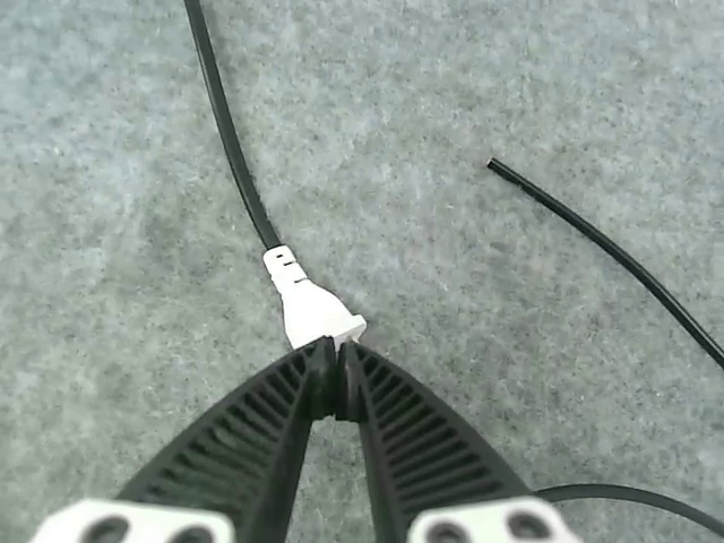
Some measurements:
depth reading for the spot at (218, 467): 87 millimetres.
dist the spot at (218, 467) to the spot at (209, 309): 84 millimetres.
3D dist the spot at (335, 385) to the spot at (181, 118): 114 millimetres.
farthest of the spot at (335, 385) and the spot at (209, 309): The spot at (209, 309).
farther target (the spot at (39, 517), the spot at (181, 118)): The spot at (181, 118).
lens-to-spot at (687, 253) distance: 206 millimetres.
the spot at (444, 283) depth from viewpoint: 183 millimetres.
